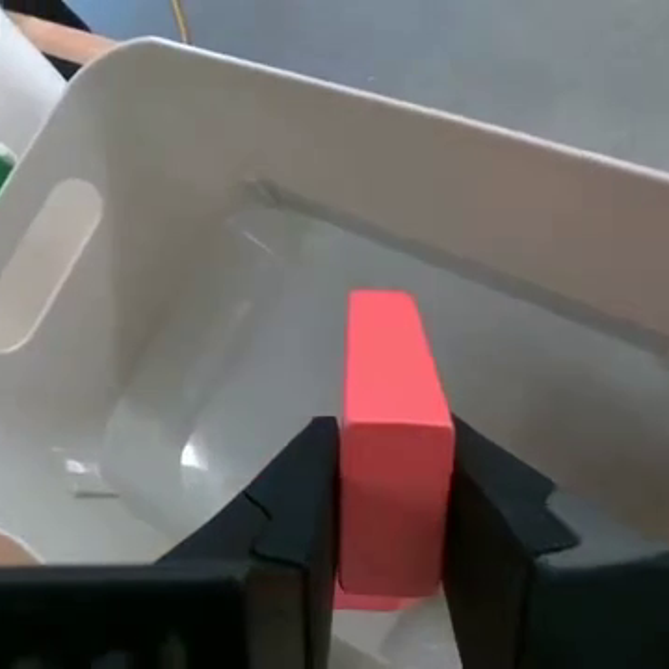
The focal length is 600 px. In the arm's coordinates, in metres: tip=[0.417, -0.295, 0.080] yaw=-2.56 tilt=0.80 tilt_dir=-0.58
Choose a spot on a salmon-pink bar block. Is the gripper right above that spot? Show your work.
Salmon-pink bar block: at (391, 419)
Where the gripper would land: (380, 439)
Gap right in the image ≈ 0.010 m
Gap up in the image ≈ -0.003 m
Image right, in the arm's axes = (cos(yaw), sin(yaw)) = (cos(-2.56), sin(-2.56)) = (-0.836, -0.549)
Image up, in the arm's axes = (-sin(yaw), cos(yaw)) = (0.549, -0.836)
Move = gap right × image right + gap up × image up = 0.010 × (-0.836, -0.549) + (-0.003) × (0.549, -0.836) = (-0.010, -0.003) m
Target = tip + move = (0.417, -0.295) + (-0.010, -0.003) = (0.407, -0.298) m
Length of the move = √((-0.010)² + (-0.003)²) = 0.010 m
Lined up (within 0.02 m)? 0.010 < 0.02, so yes
